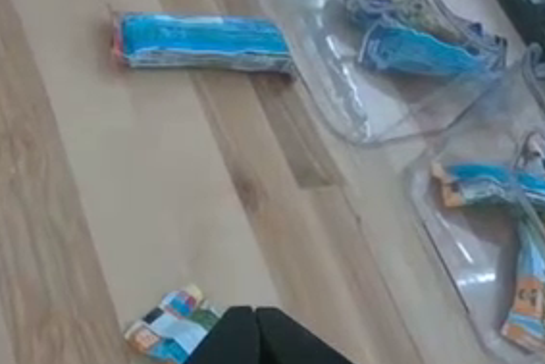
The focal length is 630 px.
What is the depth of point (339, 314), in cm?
32.7
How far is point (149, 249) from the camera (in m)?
0.293
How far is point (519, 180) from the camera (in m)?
0.423
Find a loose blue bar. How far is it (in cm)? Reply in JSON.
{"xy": [203, 41], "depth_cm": 35.4}
